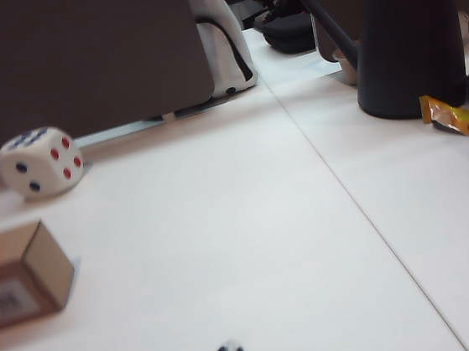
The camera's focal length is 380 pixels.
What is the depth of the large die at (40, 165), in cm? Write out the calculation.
Actual size: about 10.2 cm
Opposite edges: (30, 130), (49, 195)
Apparent size = sqrt((49 - 30)^2 + (195 - 130)^2) = 68 px
Depth = focal length * actual size / apparent size = 380 * 10.2 / 68 = 57.0 cm
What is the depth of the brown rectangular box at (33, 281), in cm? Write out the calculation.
Actual size: about 8.5 cm
Opposite edges: (33, 222), (33, 317)
Apparent size = 317 - 222 = 95 px
Depth = focal length * actual size / apparent size = 380 * 8.5 / 95 = 34.0 cm
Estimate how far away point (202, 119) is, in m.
0.69
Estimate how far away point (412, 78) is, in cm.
47.1
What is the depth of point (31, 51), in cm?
59.7
